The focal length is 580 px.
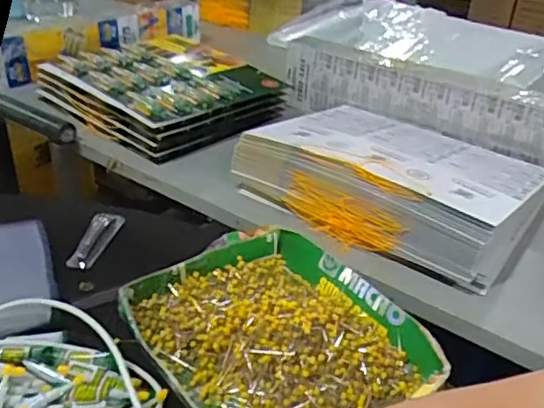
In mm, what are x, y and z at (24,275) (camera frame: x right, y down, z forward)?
(-244, 70, 572)

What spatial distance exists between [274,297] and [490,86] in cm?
52.5

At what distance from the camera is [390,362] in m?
0.519

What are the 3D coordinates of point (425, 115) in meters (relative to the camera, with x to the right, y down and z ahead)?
(0.241, -0.140, 0.913)

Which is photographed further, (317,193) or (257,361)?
(317,193)

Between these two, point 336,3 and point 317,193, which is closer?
point 317,193

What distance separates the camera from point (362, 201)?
66.8cm

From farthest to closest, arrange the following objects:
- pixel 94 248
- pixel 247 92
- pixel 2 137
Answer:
pixel 2 137 > pixel 247 92 > pixel 94 248

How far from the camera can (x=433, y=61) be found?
4.731 feet

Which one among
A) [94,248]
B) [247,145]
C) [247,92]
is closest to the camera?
[94,248]

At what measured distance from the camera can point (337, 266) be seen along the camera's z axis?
1.958 feet

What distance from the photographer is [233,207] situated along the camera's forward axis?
0.747 m

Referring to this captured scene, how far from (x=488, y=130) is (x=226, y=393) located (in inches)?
23.65

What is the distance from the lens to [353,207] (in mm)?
674

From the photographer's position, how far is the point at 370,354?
0.521 metres

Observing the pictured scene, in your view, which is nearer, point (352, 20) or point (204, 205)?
point (204, 205)

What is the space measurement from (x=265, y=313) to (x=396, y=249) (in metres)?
0.196

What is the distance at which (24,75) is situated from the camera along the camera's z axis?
970 millimetres

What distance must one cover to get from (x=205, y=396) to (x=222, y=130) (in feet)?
1.504

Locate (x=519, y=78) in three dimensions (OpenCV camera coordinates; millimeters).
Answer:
(626, -318, 1470)

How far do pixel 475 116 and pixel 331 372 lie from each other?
53.1cm

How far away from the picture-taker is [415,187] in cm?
64.8

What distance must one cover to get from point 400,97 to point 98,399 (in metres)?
0.644
